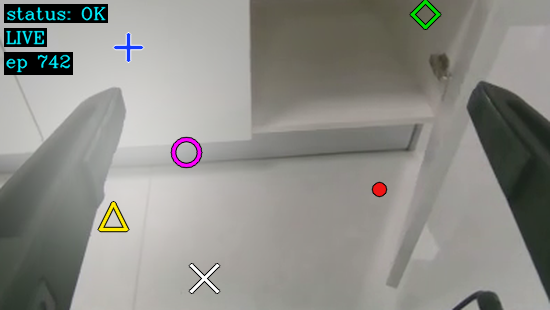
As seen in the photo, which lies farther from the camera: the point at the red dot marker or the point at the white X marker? The point at the red dot marker is the more distant one.
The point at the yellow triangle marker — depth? It's about 0.869 meters away.
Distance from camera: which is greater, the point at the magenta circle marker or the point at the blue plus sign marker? the point at the magenta circle marker
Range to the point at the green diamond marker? 0.895 meters, roughly.
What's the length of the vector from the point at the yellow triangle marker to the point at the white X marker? About 0.223 meters apart.
